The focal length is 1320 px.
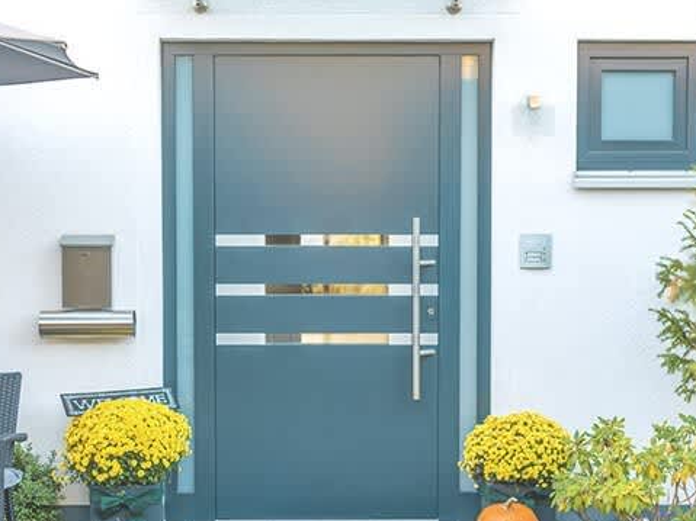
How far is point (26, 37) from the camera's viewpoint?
514 cm

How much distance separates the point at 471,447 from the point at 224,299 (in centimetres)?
140

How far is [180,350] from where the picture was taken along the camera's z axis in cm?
629

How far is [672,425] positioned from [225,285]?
2.20 m

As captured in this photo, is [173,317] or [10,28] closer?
[10,28]

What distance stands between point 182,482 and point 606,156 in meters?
2.55

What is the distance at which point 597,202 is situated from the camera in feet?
20.3

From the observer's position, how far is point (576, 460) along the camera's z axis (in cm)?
565

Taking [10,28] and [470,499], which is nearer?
[10,28]

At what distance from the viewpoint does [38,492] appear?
587 centimetres

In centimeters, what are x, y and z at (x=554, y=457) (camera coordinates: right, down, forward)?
(88, 84, 560)

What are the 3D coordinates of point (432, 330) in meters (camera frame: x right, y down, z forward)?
(0.40, 0.33, 6.27)

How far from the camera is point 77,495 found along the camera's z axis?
6.15m

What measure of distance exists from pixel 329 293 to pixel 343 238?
0.27m

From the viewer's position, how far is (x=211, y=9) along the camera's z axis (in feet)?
20.3

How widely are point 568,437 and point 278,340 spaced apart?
146 cm

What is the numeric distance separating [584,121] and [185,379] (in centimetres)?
225

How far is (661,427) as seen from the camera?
5686 millimetres

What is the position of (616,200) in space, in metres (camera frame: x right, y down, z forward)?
(1.26, -0.28, 6.18)

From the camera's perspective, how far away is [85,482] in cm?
565
